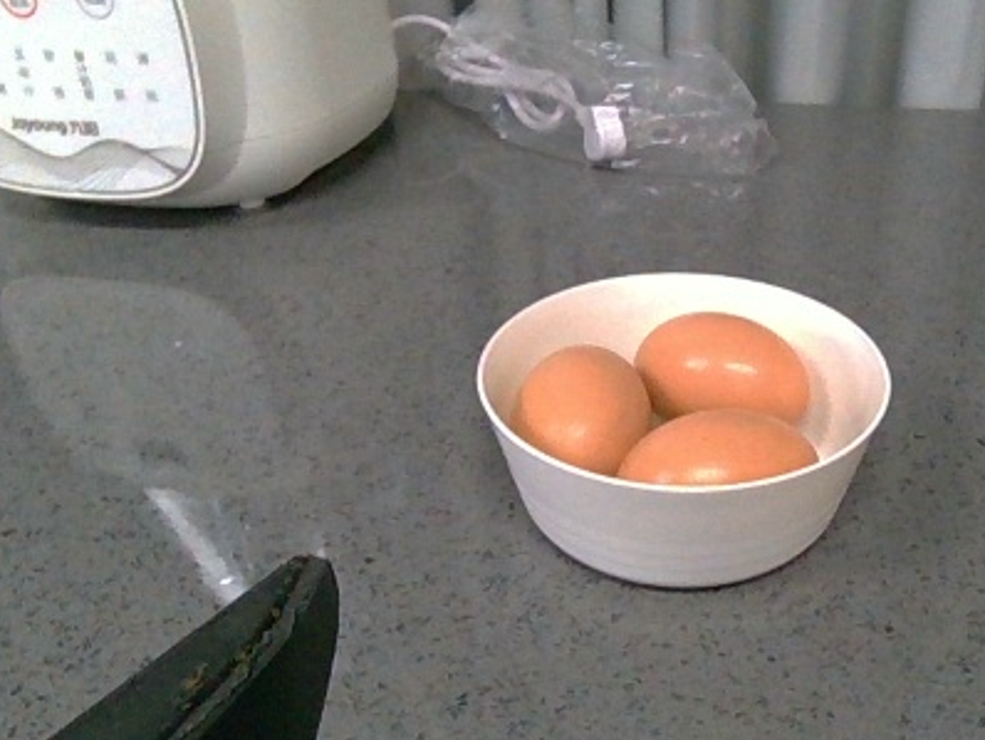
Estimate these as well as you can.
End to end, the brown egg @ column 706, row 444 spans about 4.8 centimeters.
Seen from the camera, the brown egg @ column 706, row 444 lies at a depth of 25.8 centimeters.
